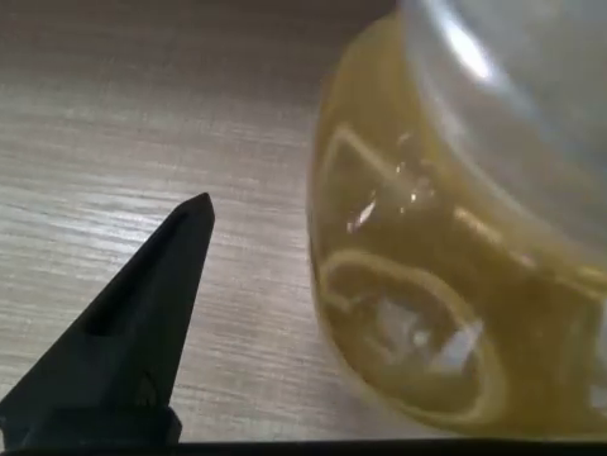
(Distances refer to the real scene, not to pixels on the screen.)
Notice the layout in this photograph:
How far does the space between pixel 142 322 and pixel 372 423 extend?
0.106m

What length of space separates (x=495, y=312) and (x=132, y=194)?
6.32 inches

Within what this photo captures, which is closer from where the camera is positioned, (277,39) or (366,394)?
(366,394)

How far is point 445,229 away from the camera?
18.1 centimetres

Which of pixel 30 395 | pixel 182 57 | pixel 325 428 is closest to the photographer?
pixel 30 395

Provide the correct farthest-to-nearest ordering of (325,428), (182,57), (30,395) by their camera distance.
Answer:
(182,57)
(325,428)
(30,395)

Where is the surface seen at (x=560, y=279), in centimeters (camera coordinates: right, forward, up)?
(11.2, 16.9, -2.2)

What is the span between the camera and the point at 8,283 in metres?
0.171

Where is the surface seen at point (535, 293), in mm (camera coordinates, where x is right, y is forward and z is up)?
(99, 168, -28)

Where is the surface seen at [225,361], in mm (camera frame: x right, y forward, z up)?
(-29, 159, -50)

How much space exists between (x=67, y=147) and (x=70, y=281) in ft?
0.201

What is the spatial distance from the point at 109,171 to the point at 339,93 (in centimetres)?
10.9

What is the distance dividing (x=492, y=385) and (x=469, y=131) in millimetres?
119

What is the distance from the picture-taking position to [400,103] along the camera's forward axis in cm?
20.2

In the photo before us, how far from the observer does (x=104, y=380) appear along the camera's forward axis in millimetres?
72

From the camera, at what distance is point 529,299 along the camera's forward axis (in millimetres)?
167

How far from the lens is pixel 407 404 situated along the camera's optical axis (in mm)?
153

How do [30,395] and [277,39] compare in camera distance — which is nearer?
[30,395]

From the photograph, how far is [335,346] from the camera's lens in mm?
160

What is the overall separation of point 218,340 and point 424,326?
8.1 centimetres

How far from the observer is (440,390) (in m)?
0.154

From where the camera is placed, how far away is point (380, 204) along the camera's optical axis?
7.24 inches

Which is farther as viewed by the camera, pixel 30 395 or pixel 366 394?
pixel 366 394
